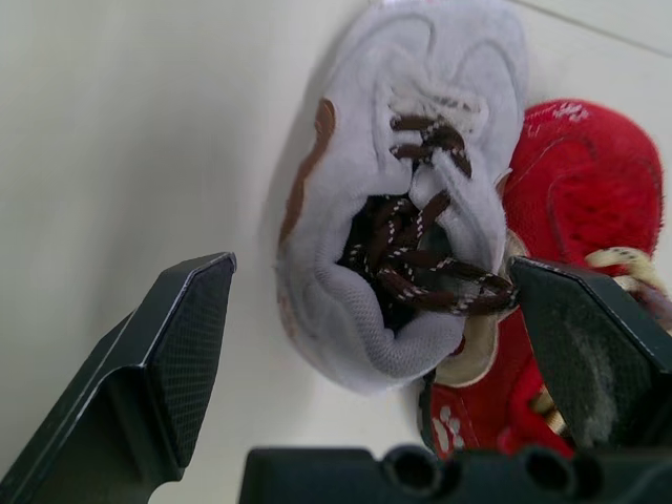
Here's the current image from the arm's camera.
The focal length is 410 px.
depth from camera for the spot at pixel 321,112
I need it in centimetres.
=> 11.8
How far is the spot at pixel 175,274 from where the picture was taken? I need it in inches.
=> 3.0
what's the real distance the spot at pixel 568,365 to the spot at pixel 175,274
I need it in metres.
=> 0.077
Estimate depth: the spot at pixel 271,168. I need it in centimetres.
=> 13.0
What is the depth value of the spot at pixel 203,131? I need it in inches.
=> 5.1
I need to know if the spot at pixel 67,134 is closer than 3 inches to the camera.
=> no
